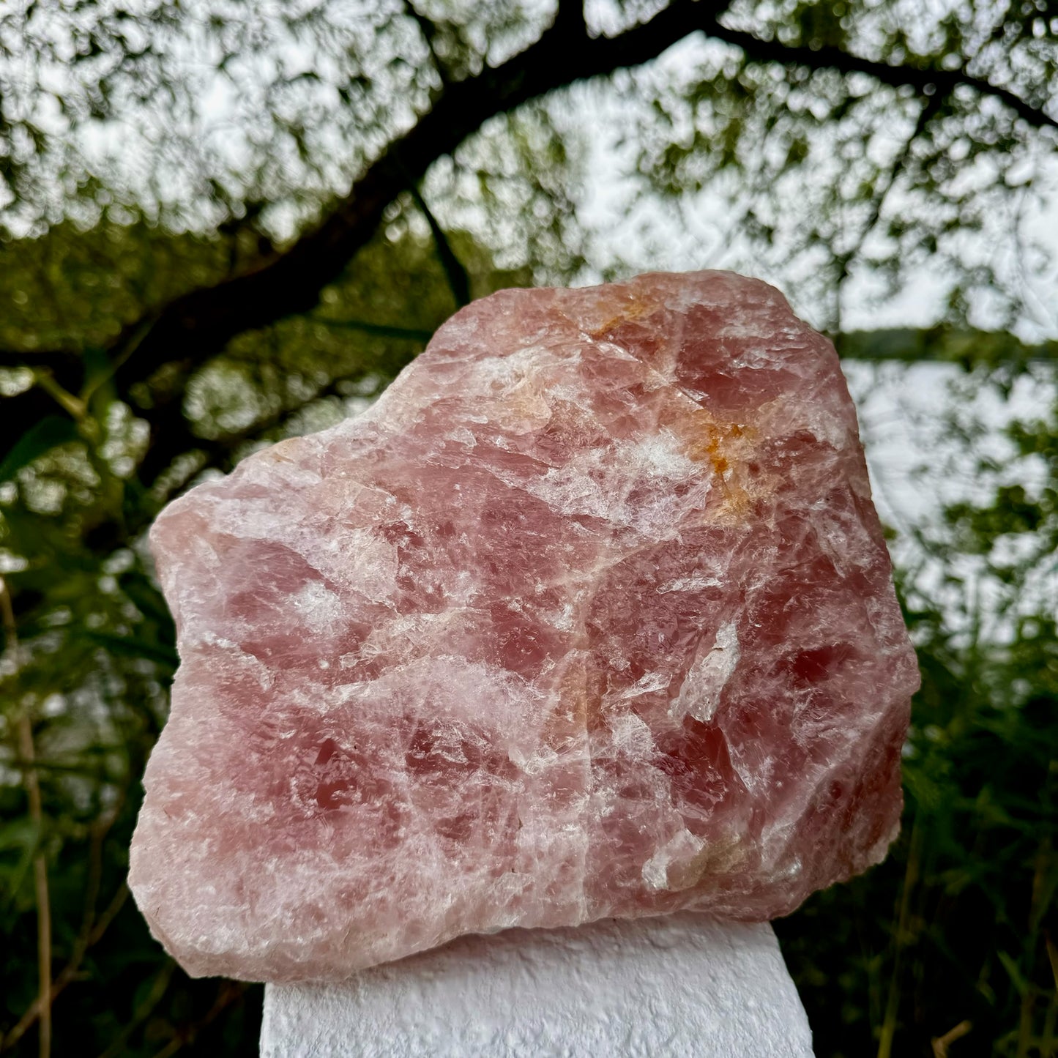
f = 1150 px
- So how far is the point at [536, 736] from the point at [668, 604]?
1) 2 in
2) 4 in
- 1
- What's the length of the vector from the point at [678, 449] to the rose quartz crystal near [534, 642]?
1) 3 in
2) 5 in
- 1
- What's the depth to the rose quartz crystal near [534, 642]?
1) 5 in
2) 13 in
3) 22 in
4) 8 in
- 2
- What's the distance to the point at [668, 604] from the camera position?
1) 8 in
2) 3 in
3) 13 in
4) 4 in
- 3
